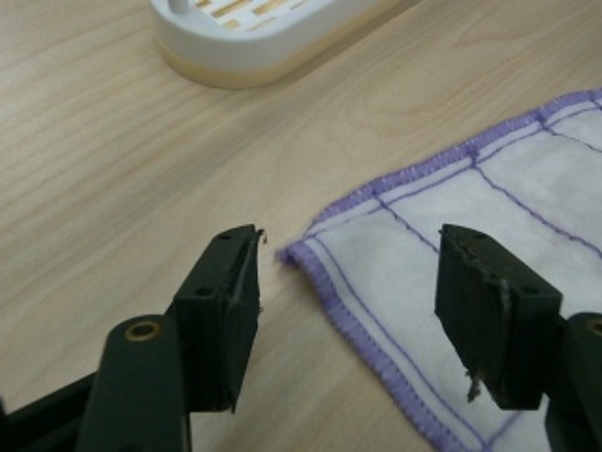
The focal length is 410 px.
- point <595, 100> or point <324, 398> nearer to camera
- point <324, 398>
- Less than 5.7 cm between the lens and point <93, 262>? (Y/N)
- N
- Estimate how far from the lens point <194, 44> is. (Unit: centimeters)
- 15.6 cm
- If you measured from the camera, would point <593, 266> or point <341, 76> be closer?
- point <593, 266>
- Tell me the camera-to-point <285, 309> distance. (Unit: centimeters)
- 13.1 cm
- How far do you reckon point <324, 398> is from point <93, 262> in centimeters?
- 8.4 cm
